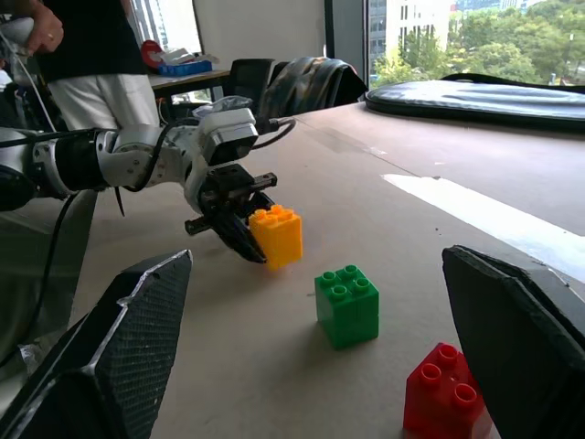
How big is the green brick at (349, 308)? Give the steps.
Real size: about 4.7 cm
Endpoints: (337, 270), (359, 341)
Size in the image = sqrt((359 - 337)^2 + (341 - 270)^2) = 74 px
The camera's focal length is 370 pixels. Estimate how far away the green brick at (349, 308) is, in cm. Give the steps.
Distance from the camera = focal length * real size / size in the image = 370 * 4.7 / 74 = 23.5 cm
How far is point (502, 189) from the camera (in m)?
0.381
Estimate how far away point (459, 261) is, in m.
0.092
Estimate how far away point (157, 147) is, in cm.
35.5
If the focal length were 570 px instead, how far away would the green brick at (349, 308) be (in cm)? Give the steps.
Distance from the camera = focal length * real size / size in the image = 570 * 4.7 / 74 = 36.2 cm
